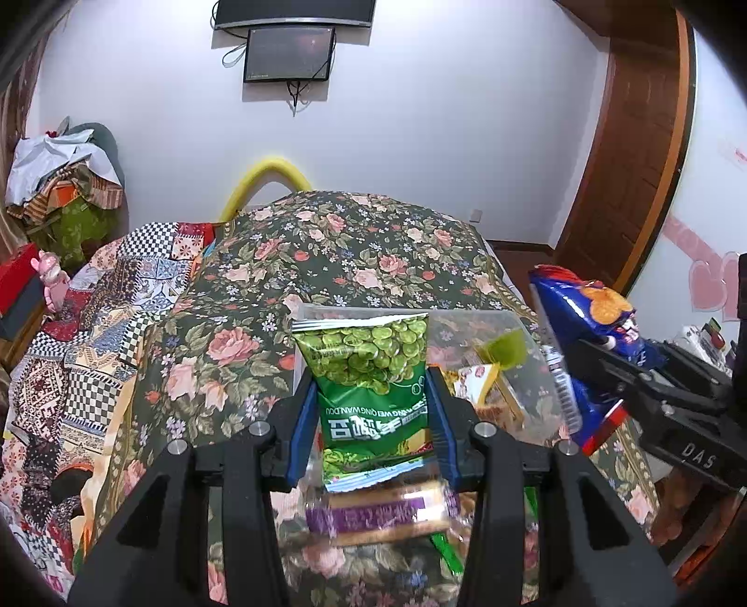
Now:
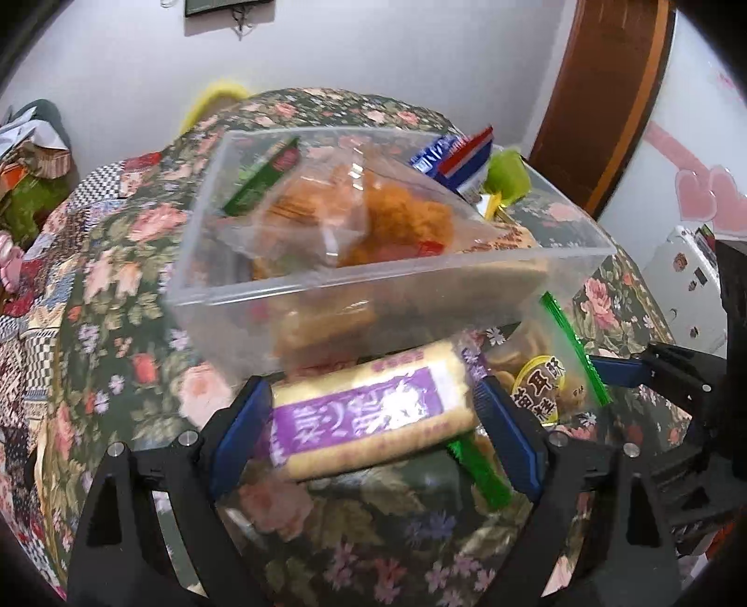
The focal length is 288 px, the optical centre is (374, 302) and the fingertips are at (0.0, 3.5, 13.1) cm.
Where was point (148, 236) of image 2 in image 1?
[227, 358]
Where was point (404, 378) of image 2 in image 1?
[408, 501]
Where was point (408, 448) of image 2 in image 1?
[405, 536]
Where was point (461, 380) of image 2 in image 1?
[441, 504]
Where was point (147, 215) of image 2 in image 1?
[224, 336]
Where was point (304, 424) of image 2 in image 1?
[349, 519]
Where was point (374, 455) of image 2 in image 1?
[386, 537]
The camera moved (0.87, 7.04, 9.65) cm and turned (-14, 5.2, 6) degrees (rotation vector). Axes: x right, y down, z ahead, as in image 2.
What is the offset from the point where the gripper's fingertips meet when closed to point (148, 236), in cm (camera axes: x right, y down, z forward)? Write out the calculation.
In image 1: (227, 358)
Lens distortion: too large to triangulate
Depth ≈ 18.8 cm
Right of the camera ≈ -19.7 cm
Down from the camera ≈ -5.7 cm
Offset = (right, down, depth) - fingertips = (-19.7, -5.7, 18.8) - (0.0, 3.5, 13.1) = (-19.7, -9.2, 5.7) cm
Would the fingertips close on that exact spot? no
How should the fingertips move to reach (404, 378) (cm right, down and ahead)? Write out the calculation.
In image 1: (408, 501)
Lens distortion: too large to triangulate
Depth ≈ 11.9 cm
Right of the camera ≈ 1.3 cm
Down from the camera ≈ 3.3 cm
Offset = (right, down, depth) - fingertips = (1.3, 3.3, 11.9) - (0.0, 3.5, 13.1) = (1.3, -0.2, -1.2) cm
Would the fingertips close on that exact spot? yes
